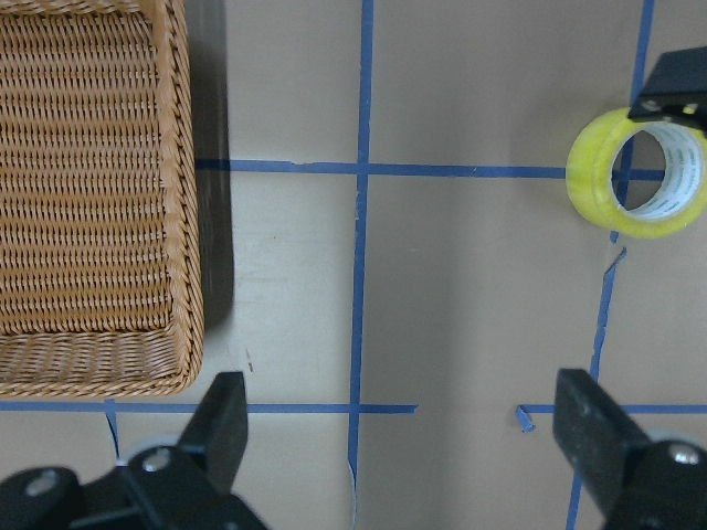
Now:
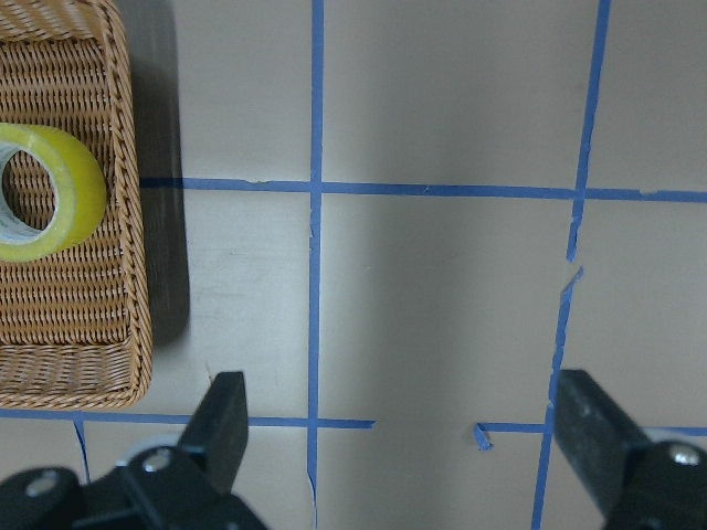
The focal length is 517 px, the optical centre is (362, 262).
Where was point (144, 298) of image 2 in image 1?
[197, 280]
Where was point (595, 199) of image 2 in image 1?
[640, 180]
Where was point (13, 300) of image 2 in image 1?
[48, 287]
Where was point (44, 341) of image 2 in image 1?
[81, 329]
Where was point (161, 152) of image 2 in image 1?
[206, 133]
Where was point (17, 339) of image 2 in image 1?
[51, 327]
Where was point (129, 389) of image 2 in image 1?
[179, 375]
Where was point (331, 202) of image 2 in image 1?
[377, 184]
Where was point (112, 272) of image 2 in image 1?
[154, 256]
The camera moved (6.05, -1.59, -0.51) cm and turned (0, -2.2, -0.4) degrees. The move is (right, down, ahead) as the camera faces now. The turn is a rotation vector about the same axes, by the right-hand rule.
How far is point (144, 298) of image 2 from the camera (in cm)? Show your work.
Match in image 1: (197, 280)
Lens distortion: small
Without the rotation = (197, 280) rotated by (0, 2.2, 0.4) degrees = (218, 279)
Parallax in x = 218 − 144 = 74 px
Pixels from centre = 218 − 362 = -144 px
Depth = (focal length × move right − pixels from centre × move ahead) / parallax = (517 × 6.05 − (-144) × (-0.51)) / 74 = (3127.85 − 73.44) / 74 = 3054.41 / 74 = 41.3 cm
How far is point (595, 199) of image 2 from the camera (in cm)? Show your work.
Match in image 1: (640, 180)
Lens distortion: small
Without the rotation = (640, 180) rotated by (0, 2.2, 0.4) degrees = (667, 180)
Parallax in x = 667 − 595 = 72 px
Pixels from centre = 667 − 362 = 305 px
Depth = (focal length × move right − pixels from centre × move ahead) / parallax = (517 × 6.05 − 305 × (-0.51)) / 72 = (3127.85 − (-155.55)) / 72 = 3283.4 / 72 = 45.6 cm
